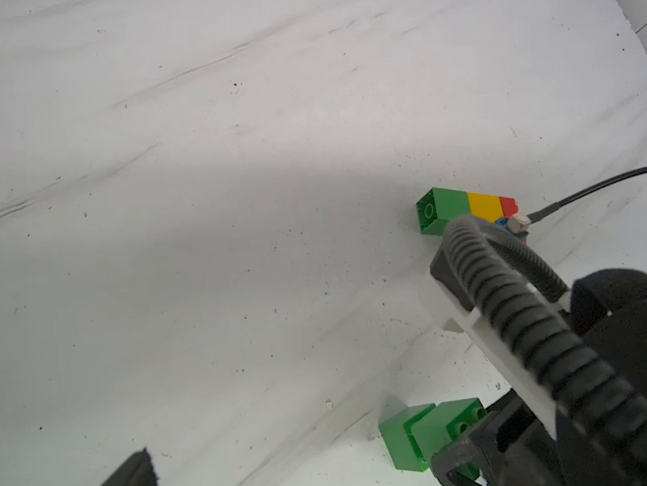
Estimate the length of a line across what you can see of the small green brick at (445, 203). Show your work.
Actual span ≈ 4.9 cm
Edges: (419, 224), (462, 191)
Span in the image = √((462 − 419)² + (224 − 191)²) = 54 px
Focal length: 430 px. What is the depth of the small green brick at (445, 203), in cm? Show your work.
Distance = focal length × actual span ÷ span in the image = 430 × 4.9 ÷ 54 = 39.0 cm
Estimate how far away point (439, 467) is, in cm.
23.8
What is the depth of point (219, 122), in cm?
38.1
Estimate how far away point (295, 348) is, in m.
0.328
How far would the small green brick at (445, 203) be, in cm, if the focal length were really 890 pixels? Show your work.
Distance = focal length × actual span ÷ span in the image = 890 × 4.9 ÷ 54 = 80.8 cm
